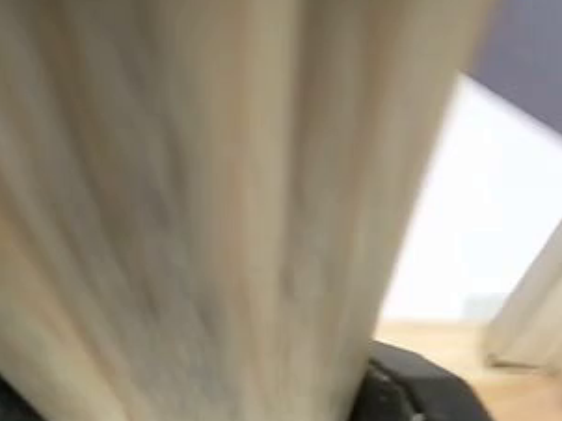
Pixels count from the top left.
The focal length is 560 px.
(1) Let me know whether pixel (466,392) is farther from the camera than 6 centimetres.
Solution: Yes.
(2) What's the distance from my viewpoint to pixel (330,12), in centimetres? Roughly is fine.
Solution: I'd say 4 centimetres.
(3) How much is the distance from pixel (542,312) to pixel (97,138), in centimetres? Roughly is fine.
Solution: Around 24 centimetres, point to point.
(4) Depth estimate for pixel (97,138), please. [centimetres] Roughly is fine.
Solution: Close to 4 centimetres.
